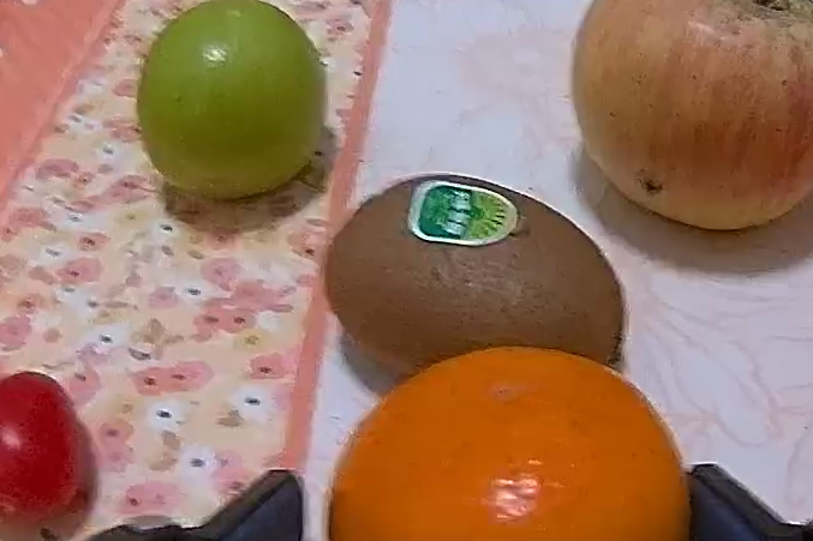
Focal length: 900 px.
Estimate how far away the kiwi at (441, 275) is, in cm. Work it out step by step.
Physical size ~ 6.0 cm
Edge pixels: (325, 284), (609, 263)
Size in pixels = sqrt((609 - 325)**2 + (284 - 263)**2) = 285 px
Distance from the camera = focal length * physical size / size in pixels = 900 * 6.0 / 285 = 18.9 cm
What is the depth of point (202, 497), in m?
0.182
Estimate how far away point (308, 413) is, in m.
0.196
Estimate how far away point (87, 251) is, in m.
0.231
